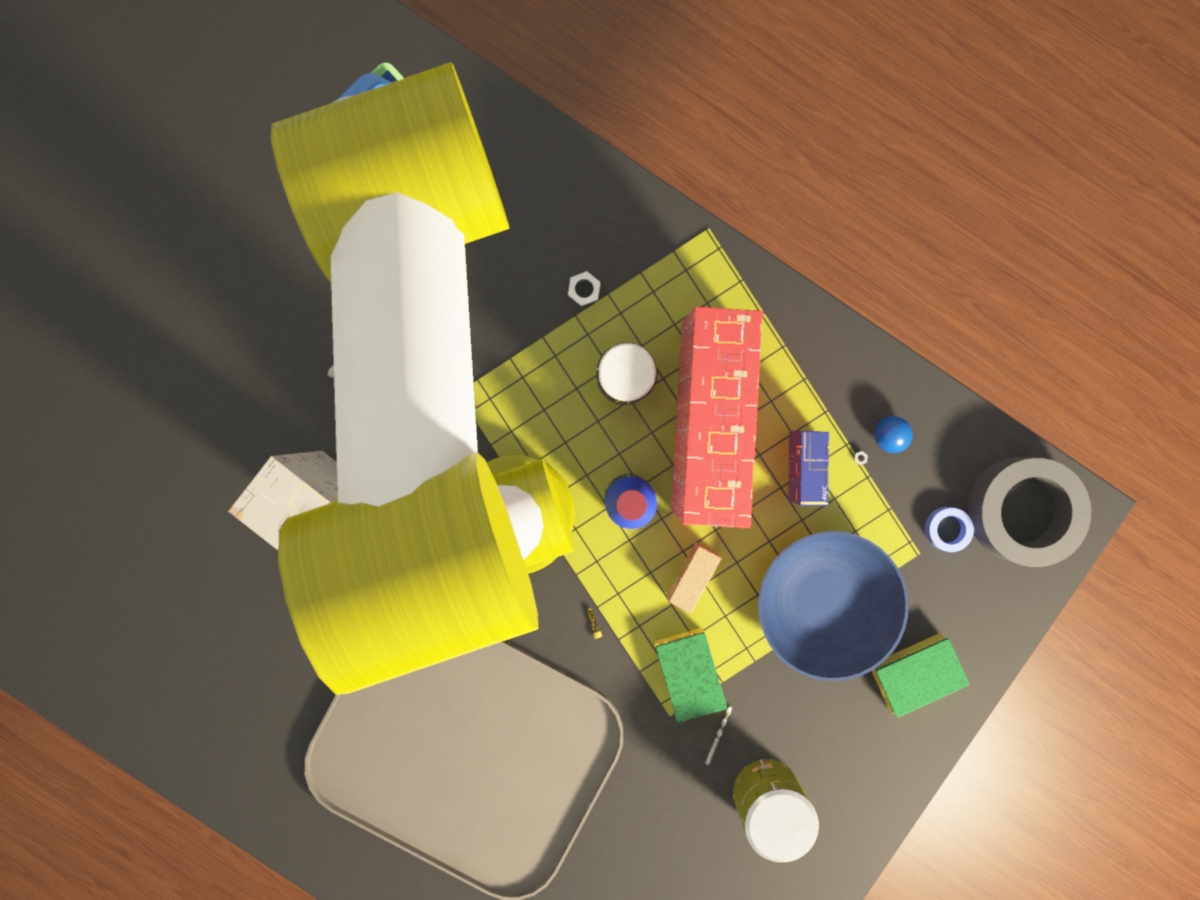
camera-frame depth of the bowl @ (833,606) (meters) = 1.2
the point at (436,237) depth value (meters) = 0.6
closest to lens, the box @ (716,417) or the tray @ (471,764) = box
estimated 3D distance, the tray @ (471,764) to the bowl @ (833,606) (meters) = 0.4
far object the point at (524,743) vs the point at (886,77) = point at (886,77)
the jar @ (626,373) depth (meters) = 1.1
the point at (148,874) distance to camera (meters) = 2.1
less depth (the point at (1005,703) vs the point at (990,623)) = point at (990,623)
